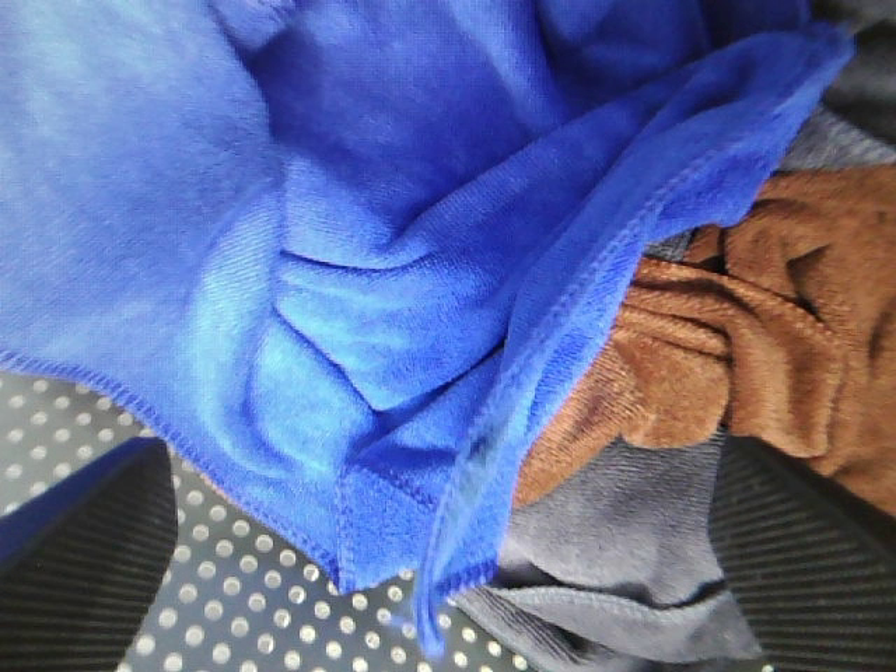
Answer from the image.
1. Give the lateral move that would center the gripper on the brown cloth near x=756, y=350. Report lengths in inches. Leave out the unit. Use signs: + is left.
-3.3
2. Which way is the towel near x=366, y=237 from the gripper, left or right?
left
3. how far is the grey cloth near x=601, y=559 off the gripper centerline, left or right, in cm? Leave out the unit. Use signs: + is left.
-5.0
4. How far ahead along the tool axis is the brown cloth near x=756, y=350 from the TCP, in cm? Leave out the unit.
6.8
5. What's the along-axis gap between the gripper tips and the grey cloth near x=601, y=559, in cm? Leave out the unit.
7.3
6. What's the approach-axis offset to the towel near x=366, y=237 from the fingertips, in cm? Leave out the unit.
7.7
